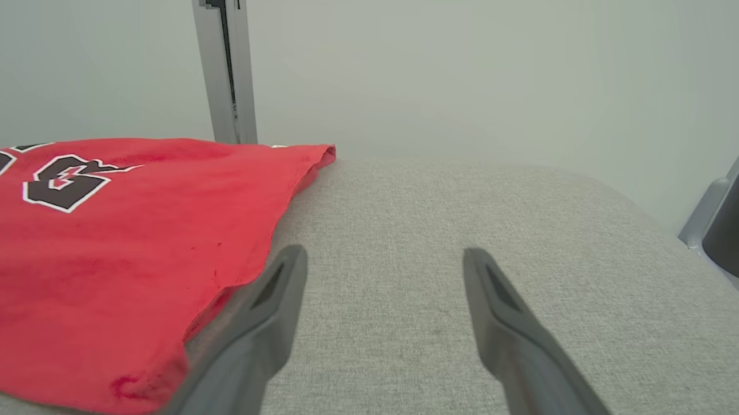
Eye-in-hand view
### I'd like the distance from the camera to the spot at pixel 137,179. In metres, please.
0.295 m

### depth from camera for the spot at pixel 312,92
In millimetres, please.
683 mm

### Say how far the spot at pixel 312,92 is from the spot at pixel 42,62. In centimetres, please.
43.7 cm

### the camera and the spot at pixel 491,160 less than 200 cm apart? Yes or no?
yes

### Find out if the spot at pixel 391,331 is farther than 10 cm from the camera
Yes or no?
yes

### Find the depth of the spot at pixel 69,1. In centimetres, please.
58.7 cm

